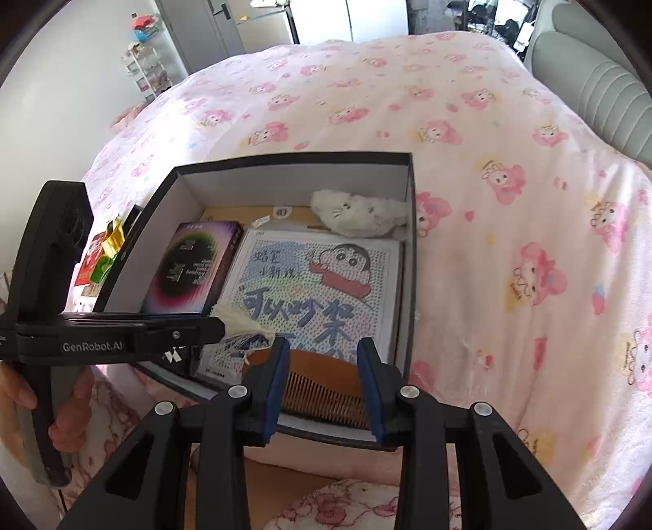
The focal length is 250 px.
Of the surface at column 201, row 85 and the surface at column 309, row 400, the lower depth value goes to the surface at column 309, row 400.
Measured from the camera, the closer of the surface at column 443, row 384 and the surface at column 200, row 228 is the surface at column 443, row 384.
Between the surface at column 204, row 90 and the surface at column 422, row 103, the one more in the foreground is the surface at column 422, row 103.
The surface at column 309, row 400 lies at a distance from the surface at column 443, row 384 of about 12 centimeters.
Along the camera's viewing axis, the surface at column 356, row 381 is 19 centimeters out.
